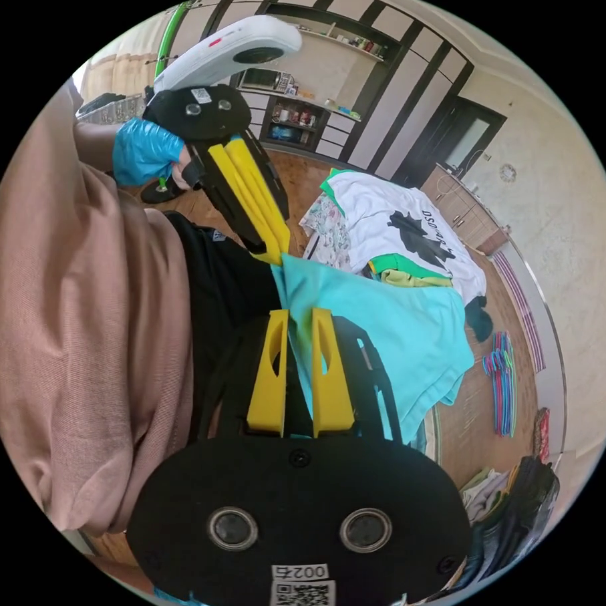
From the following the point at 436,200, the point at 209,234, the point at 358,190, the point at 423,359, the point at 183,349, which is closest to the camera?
the point at 183,349

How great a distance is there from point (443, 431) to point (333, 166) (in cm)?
347.1

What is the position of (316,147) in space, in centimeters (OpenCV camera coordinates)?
(22.4, -249.7, 241.8)

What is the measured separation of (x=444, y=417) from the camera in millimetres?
356

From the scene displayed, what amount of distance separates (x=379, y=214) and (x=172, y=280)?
656 millimetres

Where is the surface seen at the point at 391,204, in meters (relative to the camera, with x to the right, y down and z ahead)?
(0.340, -0.378, 0.616)

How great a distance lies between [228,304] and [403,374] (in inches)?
14.03

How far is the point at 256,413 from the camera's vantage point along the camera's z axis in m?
0.060

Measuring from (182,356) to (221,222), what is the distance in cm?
139.2

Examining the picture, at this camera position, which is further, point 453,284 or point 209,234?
point 453,284

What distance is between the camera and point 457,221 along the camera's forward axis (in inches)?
65.01

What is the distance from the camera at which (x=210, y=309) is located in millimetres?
199

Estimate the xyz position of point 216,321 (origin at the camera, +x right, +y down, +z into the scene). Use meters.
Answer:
(-0.099, 0.020, 0.199)

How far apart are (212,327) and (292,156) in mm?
3186

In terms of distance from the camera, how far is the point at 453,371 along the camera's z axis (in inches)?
16.40

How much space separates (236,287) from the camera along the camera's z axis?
228 mm

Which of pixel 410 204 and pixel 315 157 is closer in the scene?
pixel 410 204

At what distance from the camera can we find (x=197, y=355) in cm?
17.3

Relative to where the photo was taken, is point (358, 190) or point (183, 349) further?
point (358, 190)

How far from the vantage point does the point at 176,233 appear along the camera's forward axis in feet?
0.632

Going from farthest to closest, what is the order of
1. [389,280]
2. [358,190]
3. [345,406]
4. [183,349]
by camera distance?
[358,190]
[389,280]
[183,349]
[345,406]

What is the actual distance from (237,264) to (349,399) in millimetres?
232

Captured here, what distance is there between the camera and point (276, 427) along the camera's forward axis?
0.185 feet
